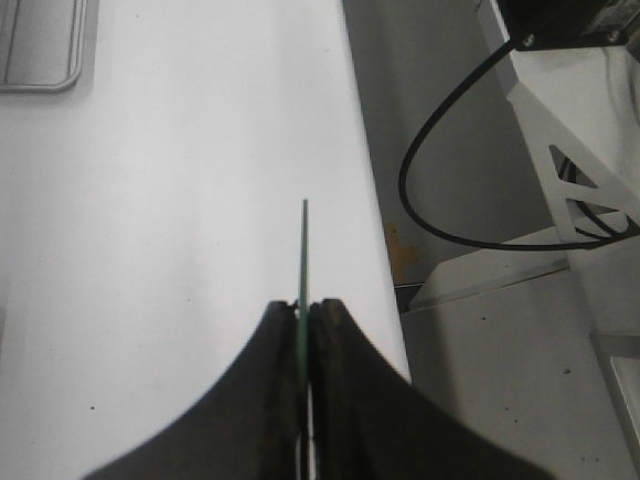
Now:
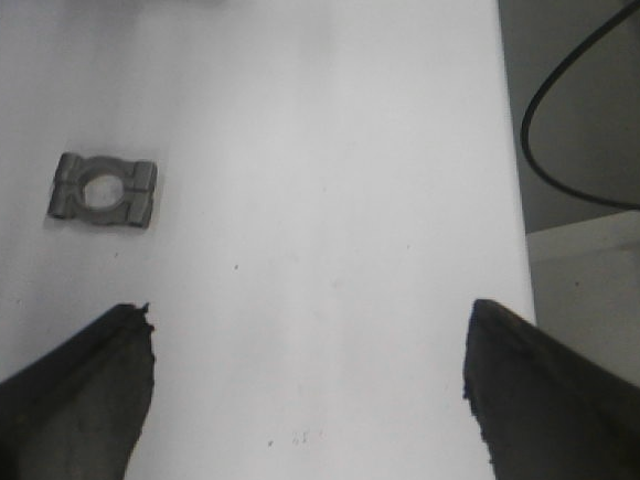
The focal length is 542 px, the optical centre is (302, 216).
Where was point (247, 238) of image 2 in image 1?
[106, 372]
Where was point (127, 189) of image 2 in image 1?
out of view
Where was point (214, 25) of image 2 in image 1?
[58, 128]
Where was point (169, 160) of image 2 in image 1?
[10, 291]
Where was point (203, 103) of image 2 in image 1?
[48, 218]
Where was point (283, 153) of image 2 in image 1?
[143, 266]
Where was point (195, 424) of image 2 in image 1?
out of view
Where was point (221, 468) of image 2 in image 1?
out of view
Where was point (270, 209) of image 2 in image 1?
[132, 332]
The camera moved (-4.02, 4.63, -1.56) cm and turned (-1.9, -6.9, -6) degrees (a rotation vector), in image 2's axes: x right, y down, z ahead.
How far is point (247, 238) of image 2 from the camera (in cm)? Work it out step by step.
In image 1: (106, 372)
Lens distortion: small
Without the rotation = (106, 372) rotated by (1.9, 6.9, 6) degrees = (165, 330)
Parallax in y = 330 - 238 = 92 px
Pixels from centre = 330 - 216 = 114 px
Depth = (focal length * move down - pixels from centre * move ahead) / parallax = (542 * 4.63 - 114 * (-1.56)) / 92 = (2509.46 - (-177.84)) / 92 = 2687.3 / 92 = 29.2 cm
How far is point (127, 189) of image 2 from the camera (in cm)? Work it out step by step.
In image 1: out of view, so can't triangulate
Estimated depth: about 29.2 cm
